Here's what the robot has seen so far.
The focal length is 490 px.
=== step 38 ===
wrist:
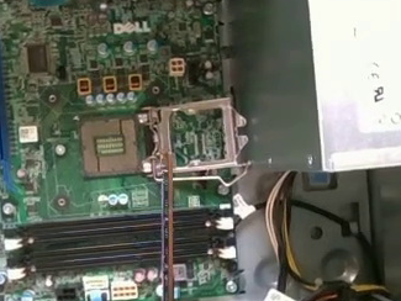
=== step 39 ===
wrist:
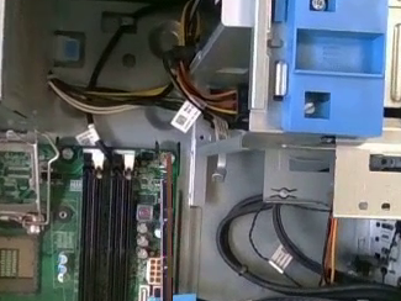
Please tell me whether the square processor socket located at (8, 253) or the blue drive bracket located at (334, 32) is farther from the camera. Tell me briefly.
Looks like the square processor socket.
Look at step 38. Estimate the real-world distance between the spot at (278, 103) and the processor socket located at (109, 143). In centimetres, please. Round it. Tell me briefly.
That's roughly 13 centimetres.
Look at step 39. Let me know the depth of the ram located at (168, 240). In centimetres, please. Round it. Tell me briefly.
Depth: 34 centimetres.
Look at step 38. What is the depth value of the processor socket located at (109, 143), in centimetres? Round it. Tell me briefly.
Estimated at 35 centimetres.
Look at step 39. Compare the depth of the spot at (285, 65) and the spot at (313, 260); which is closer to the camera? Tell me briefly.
It's the spot at (285, 65).
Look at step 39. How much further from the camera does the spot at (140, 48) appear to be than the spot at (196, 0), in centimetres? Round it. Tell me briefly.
6 centimetres behind.
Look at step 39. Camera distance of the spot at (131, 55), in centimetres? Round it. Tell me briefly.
I'd say 36 centimetres.
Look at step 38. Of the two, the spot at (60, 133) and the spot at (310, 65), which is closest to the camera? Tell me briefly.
Going with the spot at (310, 65).
